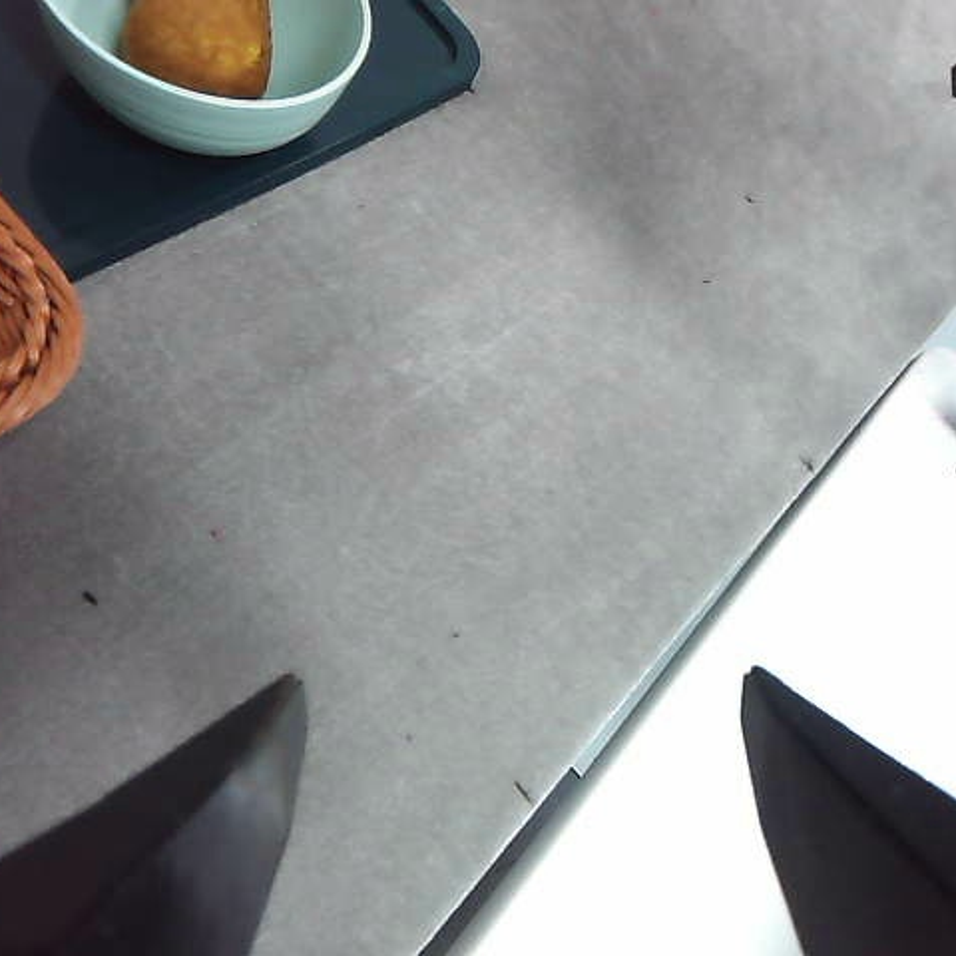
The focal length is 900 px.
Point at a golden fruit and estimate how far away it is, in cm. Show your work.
Location: (198, 40)
Edges: (120, 49), (269, 49)
Size in pixels = 269 - 120 = 149 px
Real size: about 5.4 cm
Distance from the camera = focal length * real size / size in pixels = 900 * 5.4 / 149 = 32.6 cm
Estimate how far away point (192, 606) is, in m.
0.299
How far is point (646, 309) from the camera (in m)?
0.438
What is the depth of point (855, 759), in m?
0.094
